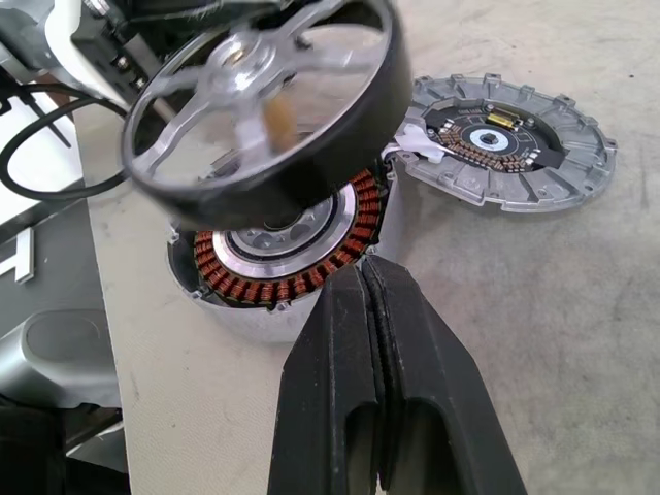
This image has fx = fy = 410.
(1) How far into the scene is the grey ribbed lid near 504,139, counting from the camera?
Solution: It's roughly 16.0 cm from the lens.
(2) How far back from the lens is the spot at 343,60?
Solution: Approximately 9.2 cm.
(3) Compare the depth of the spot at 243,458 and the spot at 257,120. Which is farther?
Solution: The spot at 243,458 is the more distant one.
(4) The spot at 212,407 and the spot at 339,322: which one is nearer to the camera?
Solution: The spot at 339,322, by the look of it.
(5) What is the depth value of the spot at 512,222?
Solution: About 15.0 cm from the camera.
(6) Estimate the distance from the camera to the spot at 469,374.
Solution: Looks like 6.3 cm.
